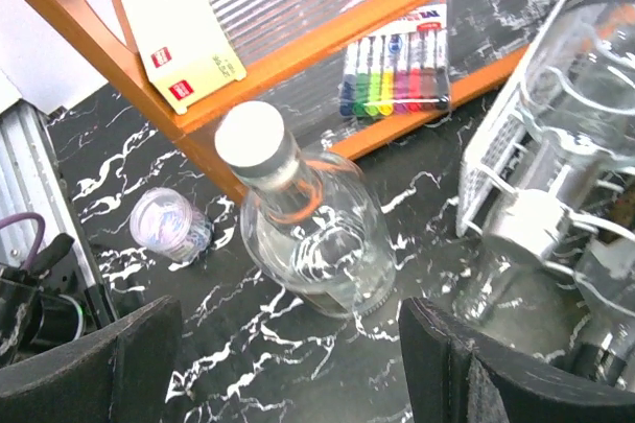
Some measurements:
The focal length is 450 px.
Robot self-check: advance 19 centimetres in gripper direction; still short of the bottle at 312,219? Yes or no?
no
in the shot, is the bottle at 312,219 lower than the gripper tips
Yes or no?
no
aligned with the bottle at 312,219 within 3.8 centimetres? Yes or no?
no
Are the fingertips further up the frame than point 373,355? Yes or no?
yes
